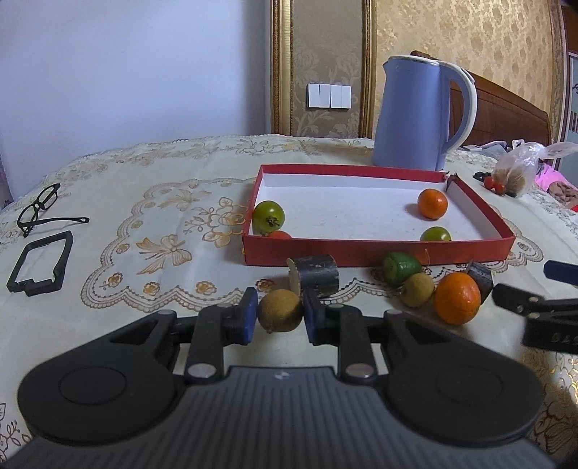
(1) Depth reading at pixel x=126, y=279? Answer in a sentence.
Solution: Pixel x=126, y=279 sits about 0.225 m away.
(2) Which is the far one, pixel x=106, y=303 or pixel x=110, y=218? Tell me briefly.
Solution: Farther: pixel x=110, y=218
(3) Could you estimate how far pixel x=245, y=103 is from the camera? Tell me briefly.
Solution: 0.913 m or so.
(4) Report the depth value at pixel x=504, y=197. Answer in a sentence.
Solution: It's 0.408 m away.
(5) I'd like the distance from the camera to pixel x=251, y=160. Answer in a sentence.
Solution: Its depth is about 0.513 m.
(6) distance from camera to pixel x=305, y=250? Tell me briefly.
Solution: About 0.236 m from the camera.
